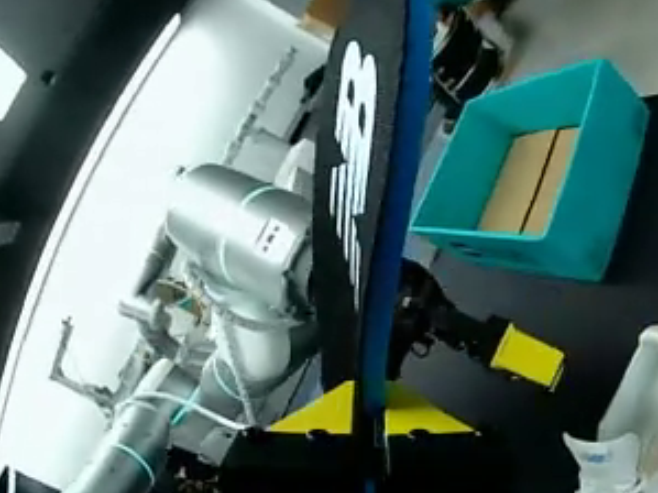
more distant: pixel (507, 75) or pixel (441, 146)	Pixel (507, 75)
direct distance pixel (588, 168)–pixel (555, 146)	26 centimeters
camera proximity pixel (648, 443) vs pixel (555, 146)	Pixel (648, 443)
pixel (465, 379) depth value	73 centimeters
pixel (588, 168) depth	53 centimeters
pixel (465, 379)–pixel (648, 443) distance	43 centimeters
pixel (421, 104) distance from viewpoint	8 centimeters
